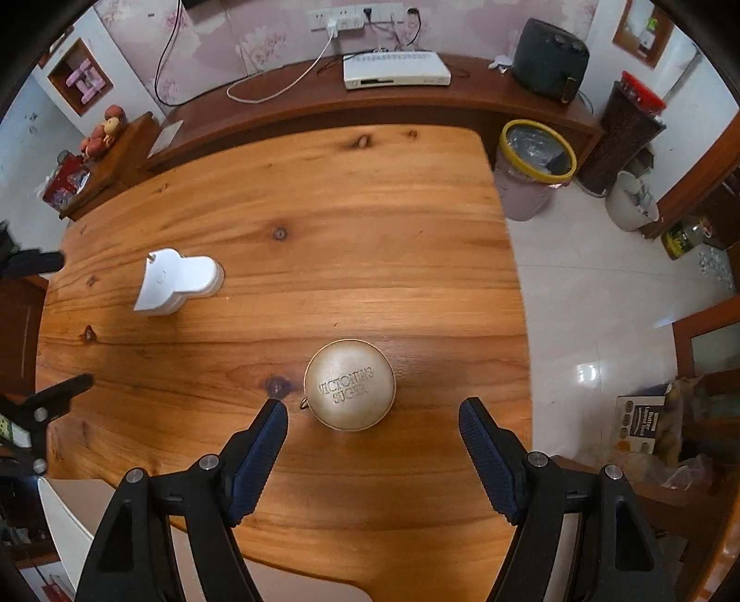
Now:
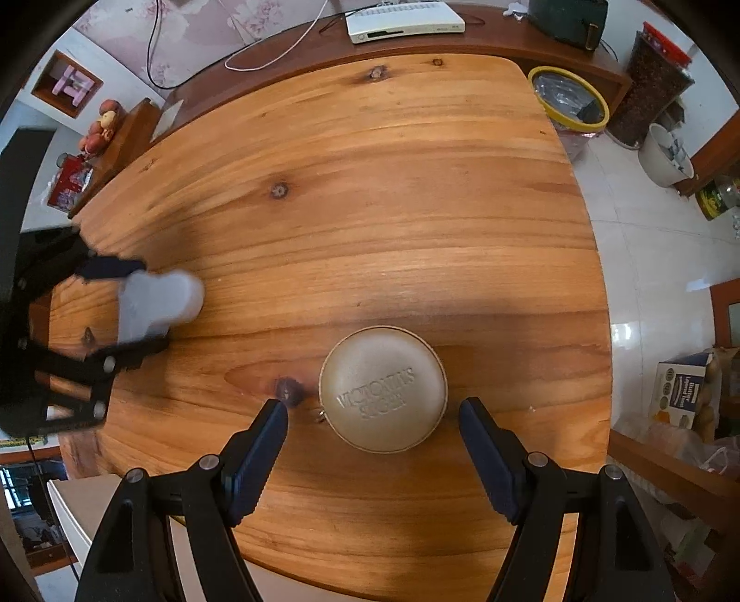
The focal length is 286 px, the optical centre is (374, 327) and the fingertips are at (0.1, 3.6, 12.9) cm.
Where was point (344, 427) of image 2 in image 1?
[321, 410]
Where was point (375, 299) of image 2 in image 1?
[347, 322]
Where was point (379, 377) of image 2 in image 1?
[348, 373]
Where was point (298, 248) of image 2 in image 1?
[292, 280]
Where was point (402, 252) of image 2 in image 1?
[368, 289]
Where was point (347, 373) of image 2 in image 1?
[325, 369]
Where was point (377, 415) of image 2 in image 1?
[345, 401]
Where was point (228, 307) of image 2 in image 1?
[234, 319]
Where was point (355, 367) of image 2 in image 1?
[331, 366]
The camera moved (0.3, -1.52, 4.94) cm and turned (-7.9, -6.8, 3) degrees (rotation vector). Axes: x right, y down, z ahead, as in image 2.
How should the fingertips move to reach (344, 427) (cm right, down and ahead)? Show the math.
Same point in image 1: (321, 410)
Lens distortion: small
Corrected for the turn = (321, 410) rotated by (7.9, 6.8, -3) degrees = (360, 369)
Parallax in y = 369 - 427 = -58 px
Pixels from centre = 369 - 327 = 42 px
Depth = (focal length * move down - pixels from centre * move ahead) / parallax = (286 * (-1.52) - 42 * 4.94) / (-58) = (-434.72 - 207.48) / (-58) = -642.2 / (-58) = 11.1 cm
Right of the camera: about -1.2 cm
Down from the camera: about 4.1 cm
From the fingertips = (right, down, depth) - fingertips = (-1.2, 4.1, 11.1) - (0.1, 3.6, 12.9) = (-1.3, 0.5, -1.8) cm
If I closed now, would that point be between the fingertips? yes
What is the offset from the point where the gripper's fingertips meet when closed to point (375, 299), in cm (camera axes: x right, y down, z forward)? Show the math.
Same point in image 1: (347, 322)
Lens distortion: small
Corrected for the turn = (347, 322) rotated by (7.9, 6.8, -3) degrees = (380, 283)
Parallax in y = 283 - 299 = -16 px
Pixels from centre = 283 - 327 = -44 px
Depth = (focal length * move down - pixels from centre * move ahead) / parallax = (286 * (-1.52) - (-44) * 4.94) / (-16) = (-434.72 - (-217.36)) / (-16) = -217.36 / (-16) = 13.6 cm
Right of the camera = (x - centre x) * depth / focal length = (375 - 374) * 13.6 / 286 = 0.0 cm
Down from the camera = (y - centre y) * depth / focal length = (299 - 327) * 13.6 / 286 = -1.3 cm
From the fingertips = (right, down, depth) - fingertips = (0.0, -1.3, 13.6) - (0.1, 3.6, 12.9) = (-0.1, -4.9, 0.7) cm
If I closed now, would that point be between the fingertips? no
